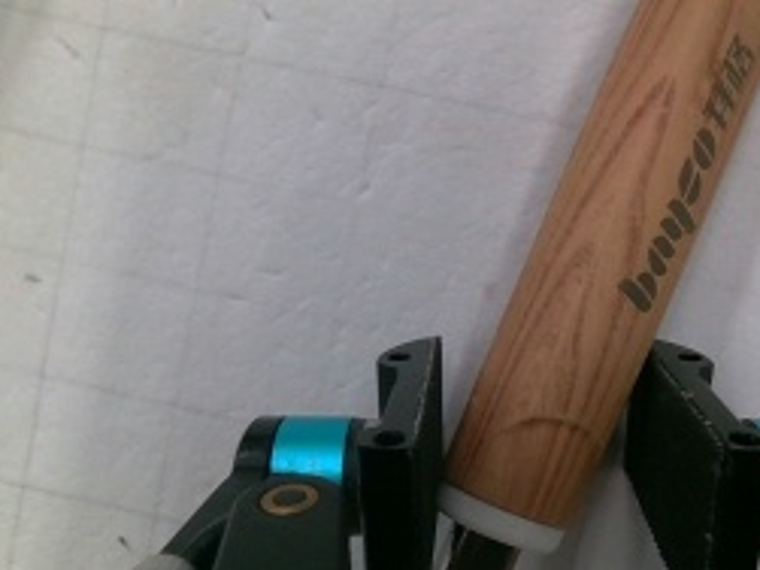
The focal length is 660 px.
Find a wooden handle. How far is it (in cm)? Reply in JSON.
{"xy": [676, 89], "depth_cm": 9.1}
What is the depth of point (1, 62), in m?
0.109
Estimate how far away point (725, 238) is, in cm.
10.8
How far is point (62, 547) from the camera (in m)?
0.113
